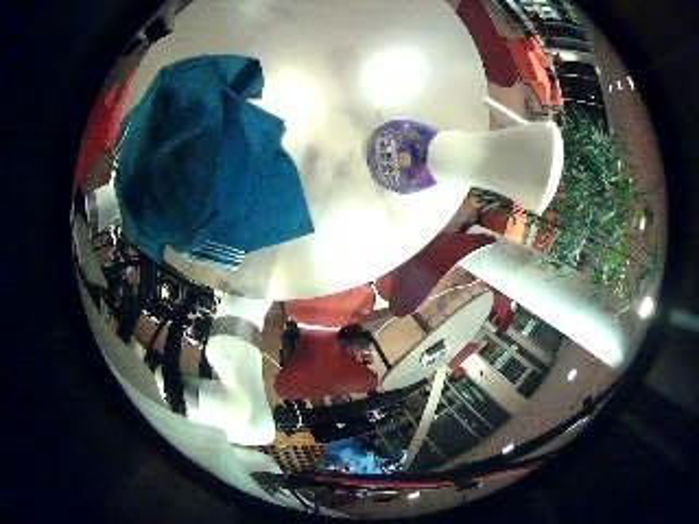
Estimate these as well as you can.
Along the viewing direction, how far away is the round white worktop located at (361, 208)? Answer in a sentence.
Along the camera's viewing axis, the round white worktop located at (361, 208) is 293 mm out.
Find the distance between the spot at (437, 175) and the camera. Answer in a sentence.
The spot at (437, 175) is at a depth of 154 mm.
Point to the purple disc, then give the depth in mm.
(400, 156), 190 mm
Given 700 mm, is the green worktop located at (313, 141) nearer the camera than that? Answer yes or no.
This photo doesn't show any green worktop.
